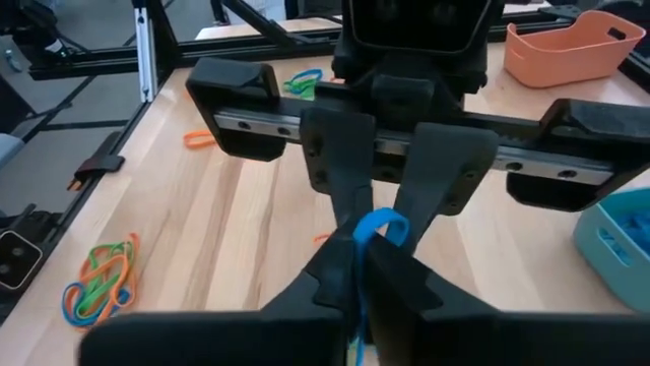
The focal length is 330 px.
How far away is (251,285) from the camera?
295 millimetres

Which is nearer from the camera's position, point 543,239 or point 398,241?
point 398,241

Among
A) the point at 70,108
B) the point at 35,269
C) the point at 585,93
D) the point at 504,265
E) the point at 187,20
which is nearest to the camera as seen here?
the point at 504,265

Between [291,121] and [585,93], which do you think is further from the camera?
[585,93]

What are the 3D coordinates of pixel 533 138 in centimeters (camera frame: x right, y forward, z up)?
(8.2, 13.0, 1.8)

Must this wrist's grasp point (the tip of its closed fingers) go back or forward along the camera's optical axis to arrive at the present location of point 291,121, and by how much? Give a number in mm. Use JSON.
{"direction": "forward", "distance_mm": 37}

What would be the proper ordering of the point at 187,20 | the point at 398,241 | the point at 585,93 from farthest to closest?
1. the point at 187,20
2. the point at 585,93
3. the point at 398,241

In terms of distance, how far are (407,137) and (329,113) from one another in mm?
36

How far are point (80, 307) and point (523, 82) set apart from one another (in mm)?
587

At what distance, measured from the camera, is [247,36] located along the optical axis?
619 mm

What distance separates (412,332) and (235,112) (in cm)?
12.4

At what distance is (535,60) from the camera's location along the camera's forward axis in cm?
43.5

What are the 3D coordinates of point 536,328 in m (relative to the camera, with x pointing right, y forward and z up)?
(0.022, 0.035, -0.015)

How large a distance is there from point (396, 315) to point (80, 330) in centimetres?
32.2

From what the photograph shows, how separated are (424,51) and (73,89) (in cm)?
288.9

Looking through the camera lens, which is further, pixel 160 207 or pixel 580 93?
pixel 580 93

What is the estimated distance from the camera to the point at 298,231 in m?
0.33

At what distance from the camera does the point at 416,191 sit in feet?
0.40

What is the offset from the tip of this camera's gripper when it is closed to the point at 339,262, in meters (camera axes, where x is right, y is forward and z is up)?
(-0.008, -0.031, 0.000)

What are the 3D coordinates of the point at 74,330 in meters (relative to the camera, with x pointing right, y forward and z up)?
(-0.218, 0.279, -0.126)

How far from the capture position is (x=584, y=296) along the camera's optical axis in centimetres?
26.1

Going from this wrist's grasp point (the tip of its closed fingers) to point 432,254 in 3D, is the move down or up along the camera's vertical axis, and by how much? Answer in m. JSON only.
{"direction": "down", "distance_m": 0.046}

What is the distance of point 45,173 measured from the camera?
1.68 metres

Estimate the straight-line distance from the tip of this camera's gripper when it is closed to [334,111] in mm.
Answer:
49

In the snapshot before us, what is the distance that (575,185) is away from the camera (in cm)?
14.8

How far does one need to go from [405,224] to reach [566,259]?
0.843 ft

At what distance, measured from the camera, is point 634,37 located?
1.425 feet
